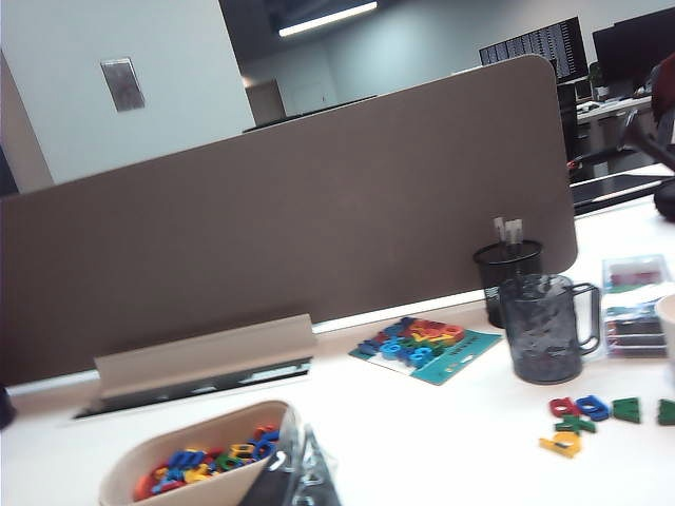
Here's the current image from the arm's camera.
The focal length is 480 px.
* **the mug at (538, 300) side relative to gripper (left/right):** right
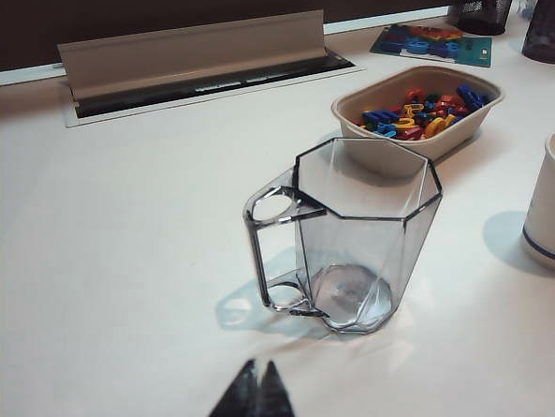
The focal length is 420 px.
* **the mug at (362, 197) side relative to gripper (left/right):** right
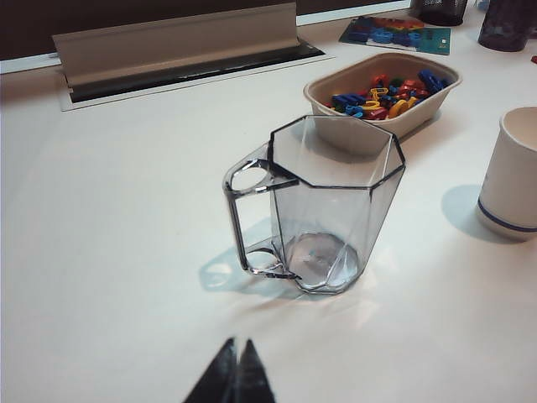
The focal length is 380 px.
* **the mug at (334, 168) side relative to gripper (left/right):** right
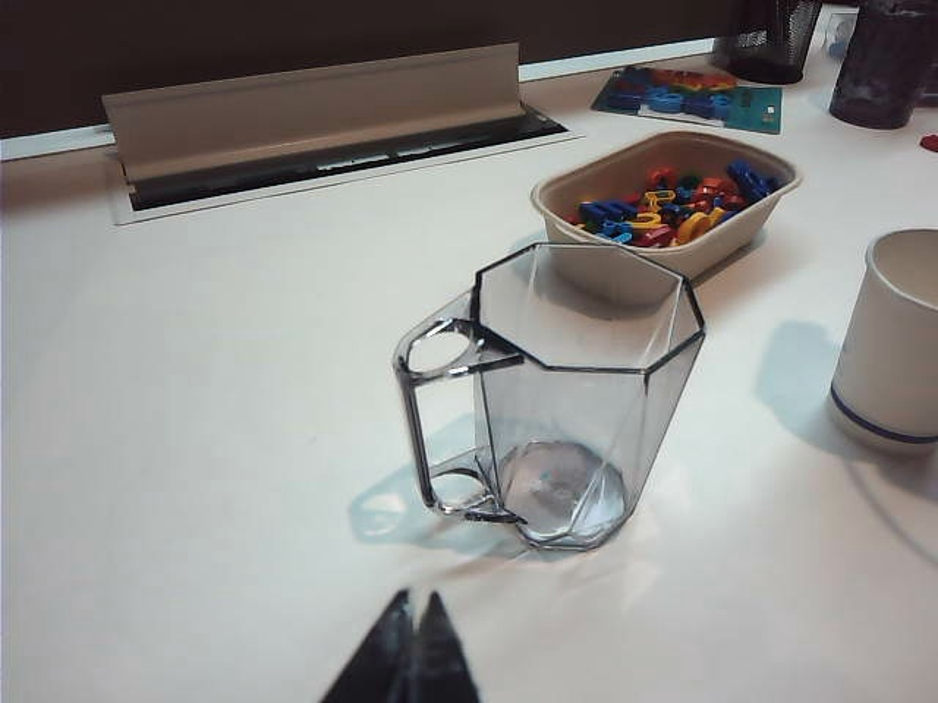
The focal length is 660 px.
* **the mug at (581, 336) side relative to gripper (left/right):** right
